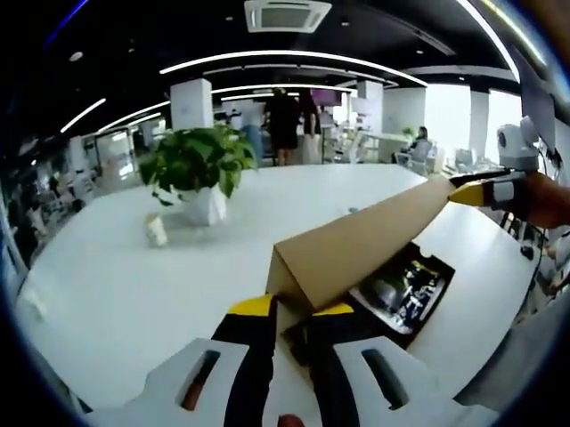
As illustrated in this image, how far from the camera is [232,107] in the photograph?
537.0 centimetres

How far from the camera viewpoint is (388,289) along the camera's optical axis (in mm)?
244

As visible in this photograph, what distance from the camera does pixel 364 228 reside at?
11.7cm

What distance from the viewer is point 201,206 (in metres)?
0.509

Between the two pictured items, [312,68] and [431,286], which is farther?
[312,68]

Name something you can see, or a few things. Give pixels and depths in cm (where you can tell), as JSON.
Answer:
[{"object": "white table", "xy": [116, 294]}, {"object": "lid", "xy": [356, 245], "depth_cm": 10.6}, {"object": "potted plant", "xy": [196, 165], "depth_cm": 42.3}, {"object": "small cup", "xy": [158, 229], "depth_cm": 43.0}, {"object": "shoe box", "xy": [419, 307], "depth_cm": 20.6}]

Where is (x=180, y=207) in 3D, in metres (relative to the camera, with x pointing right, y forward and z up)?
(-0.441, 0.658, 0.021)

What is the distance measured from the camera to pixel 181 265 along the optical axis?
38.9 cm

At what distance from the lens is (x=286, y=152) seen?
2894 mm

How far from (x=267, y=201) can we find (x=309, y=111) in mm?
2539

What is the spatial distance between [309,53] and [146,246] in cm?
444.1

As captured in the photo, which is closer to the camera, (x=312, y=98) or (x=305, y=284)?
(x=305, y=284)

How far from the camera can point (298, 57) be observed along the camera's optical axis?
12.329 ft

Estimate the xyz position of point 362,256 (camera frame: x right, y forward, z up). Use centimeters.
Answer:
(4.1, 10.0, -2.5)

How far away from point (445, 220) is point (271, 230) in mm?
634

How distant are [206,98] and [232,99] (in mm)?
1160

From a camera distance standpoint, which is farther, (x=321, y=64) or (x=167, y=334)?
(x=321, y=64)

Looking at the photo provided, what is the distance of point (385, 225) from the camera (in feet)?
0.398
